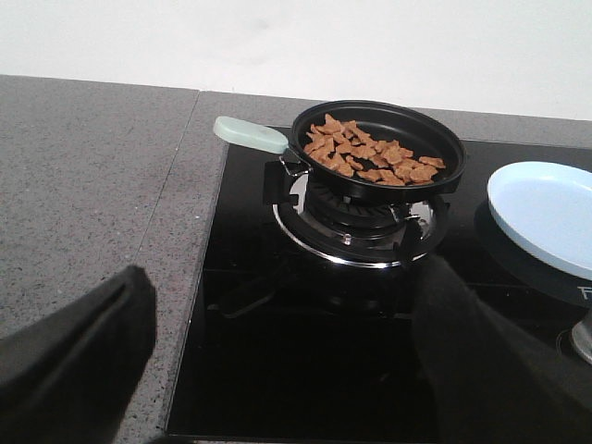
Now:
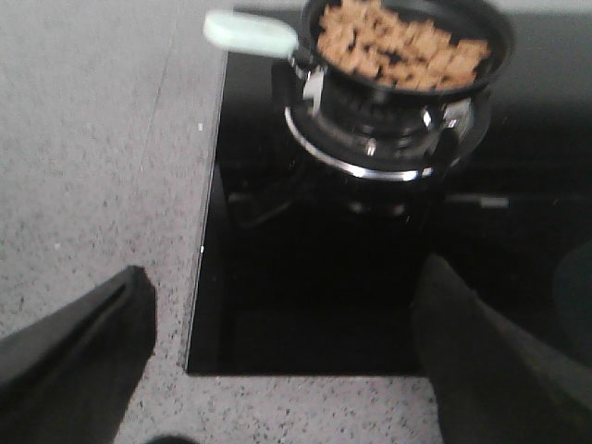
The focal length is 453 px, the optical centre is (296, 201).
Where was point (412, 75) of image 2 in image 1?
[381, 178]
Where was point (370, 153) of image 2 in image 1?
[346, 243]
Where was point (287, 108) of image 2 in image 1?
[274, 205]
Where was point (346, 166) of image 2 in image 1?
[325, 254]
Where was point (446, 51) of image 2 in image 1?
[409, 163]
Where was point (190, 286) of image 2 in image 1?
[175, 354]
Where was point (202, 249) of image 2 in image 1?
[189, 322]
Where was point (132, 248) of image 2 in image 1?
hidden
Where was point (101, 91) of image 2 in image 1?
[111, 184]
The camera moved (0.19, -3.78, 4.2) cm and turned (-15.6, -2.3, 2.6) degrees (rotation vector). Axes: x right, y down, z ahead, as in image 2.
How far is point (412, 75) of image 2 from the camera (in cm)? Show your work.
In image 1: (381, 178)
Lens distortion: small
Corrected for the turn = (381, 178) rotated by (15.6, 2.3, -2.6) degrees = (401, 44)
Shift in y = 44 − 75 = -31 px
Pixels from centre = 44 − 201 = -157 px
Depth = (focal length × move down − pixels from centre × move ahead) / shift = (453 × (-3.78) − (-157) × 4.2) / (-31) = (-1712.34 − (-659.4)) / (-31) = -1052.94 / (-31) = 34.0 cm
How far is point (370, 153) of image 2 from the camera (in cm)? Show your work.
In image 1: (346, 243)
Lens distortion: small
Corrected for the turn = (346, 243) rotated by (15.6, 2.3, -2.6) degrees = (364, 116)
Shift in y = 116 − 153 = -37 px
Pixels from centre = 116 − 201 = -85 px
Depth = (focal length × move down − pixels from centre × move ahead) / shift = (453 × (-3.78) − (-85) × 4.2) / (-37) = (-1712.34 − (-357)) / (-37) = -1355.34 / (-37) = 36.6 cm
